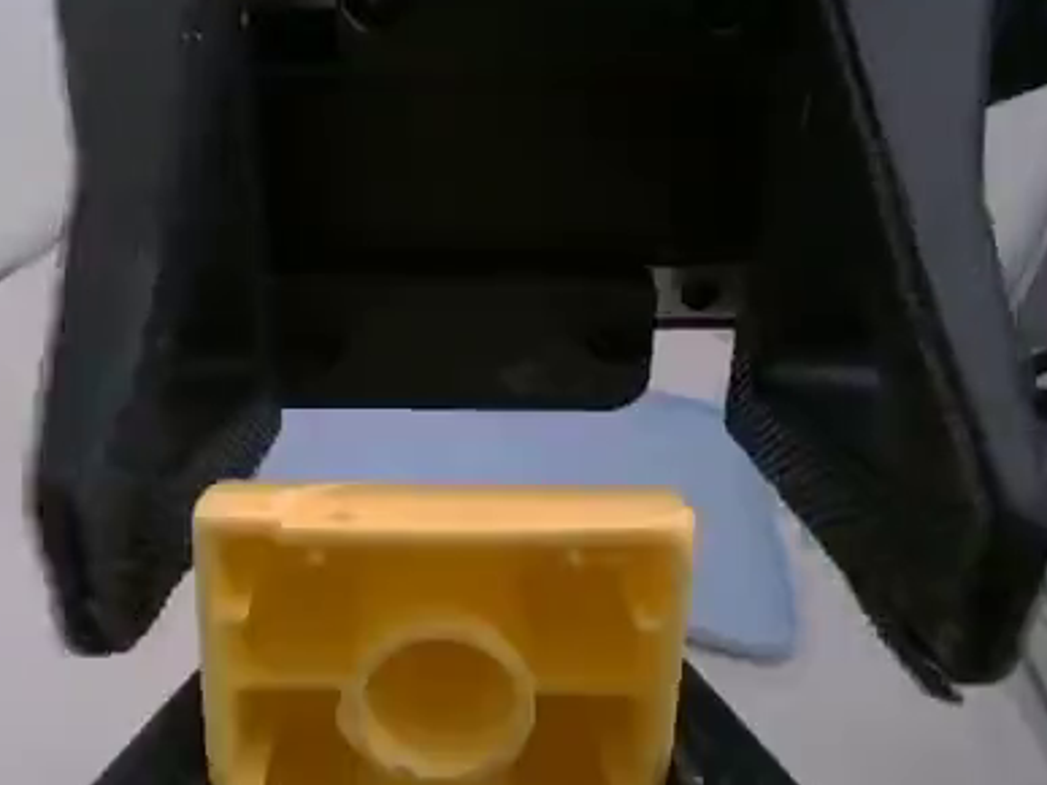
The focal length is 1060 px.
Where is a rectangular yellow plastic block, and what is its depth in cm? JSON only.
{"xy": [445, 664], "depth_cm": 7.1}
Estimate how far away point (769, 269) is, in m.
0.124
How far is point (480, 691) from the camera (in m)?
0.071
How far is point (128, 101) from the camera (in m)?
0.094
